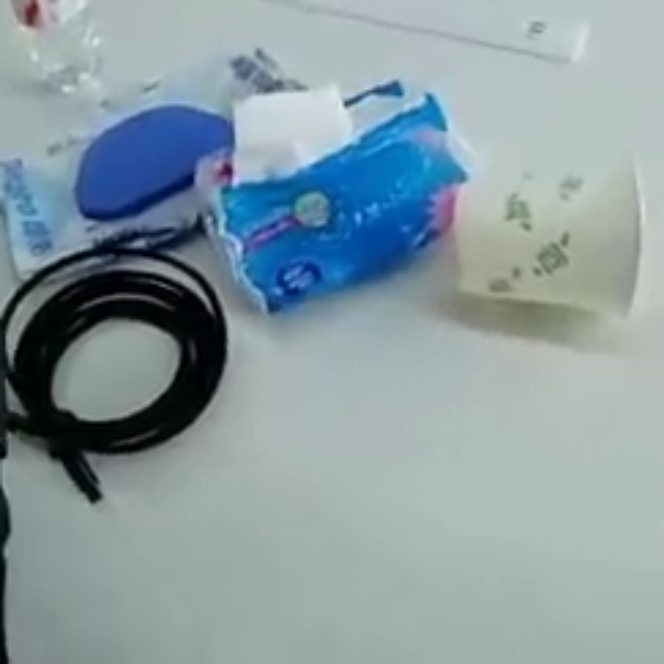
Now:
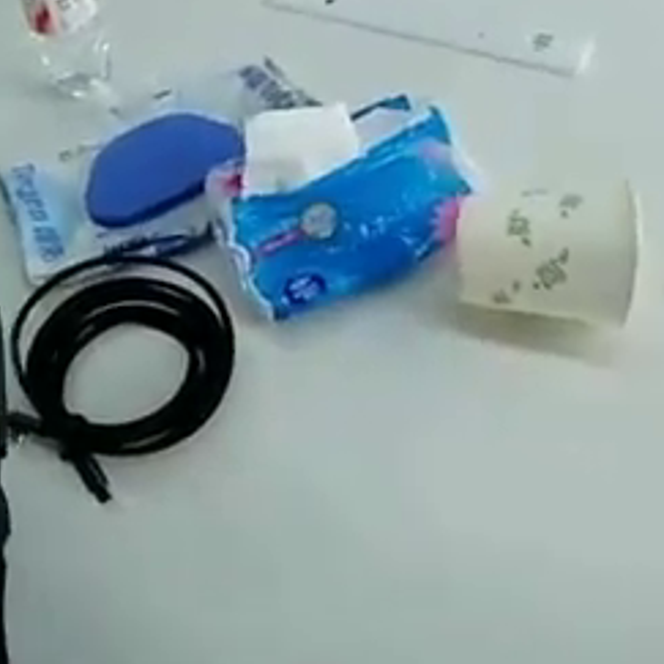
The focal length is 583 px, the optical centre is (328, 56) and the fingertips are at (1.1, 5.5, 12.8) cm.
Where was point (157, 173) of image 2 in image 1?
[147, 165]
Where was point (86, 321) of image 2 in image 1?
[75, 315]
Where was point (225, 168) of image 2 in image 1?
[215, 157]
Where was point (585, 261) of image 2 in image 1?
[587, 245]
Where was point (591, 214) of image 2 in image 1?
[592, 196]
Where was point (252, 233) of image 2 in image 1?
[244, 222]
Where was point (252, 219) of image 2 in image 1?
[243, 208]
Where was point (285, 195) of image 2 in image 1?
[276, 183]
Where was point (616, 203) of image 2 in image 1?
[618, 185]
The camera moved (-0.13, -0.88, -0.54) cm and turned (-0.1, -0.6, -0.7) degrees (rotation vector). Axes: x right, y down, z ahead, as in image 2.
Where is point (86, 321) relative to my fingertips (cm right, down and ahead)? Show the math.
In image 1: (75, 315)
Lens distortion: too large to triangulate
Depth by eye ≈ 27.5 cm
Right of the camera ≈ -13.3 cm
Down from the camera ≈ 14.5 cm
Offset = (right, down, depth) - fingertips = (-13.3, 14.5, 27.5) - (1.1, 5.5, 12.8) = (-14.4, 9.0, 14.7) cm
If I closed now, would that point be between the fingertips? no
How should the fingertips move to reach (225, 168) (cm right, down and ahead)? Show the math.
In image 1: (215, 157)
Lens distortion: small
Without the rotation = (215, 157) rotated by (0.1, 0.6, 0.7) degrees = (220, 154)
Parallax in y = 154 - 168 = -14 px
Pixels from centre = 154 - 56 = 98 px
Depth = (focal length × move down - pixels from centre × move ahead) / parallax = (583 × (-0.88) - 98 × (-0.54)) / (-14) = (-513.04 - (-52.92)) / (-14) = -460.12 / (-14) = 32.9 cm
Right of the camera ≈ -6.0 cm
Down from the camera ≈ 6.4 cm
Offset = (right, down, depth) - fingertips = (-6.0, 6.4, 32.9) - (1.1, 5.5, 12.8) = (-7.1, 0.9, 20.1) cm
If I closed now, would that point be between the fingertips? no
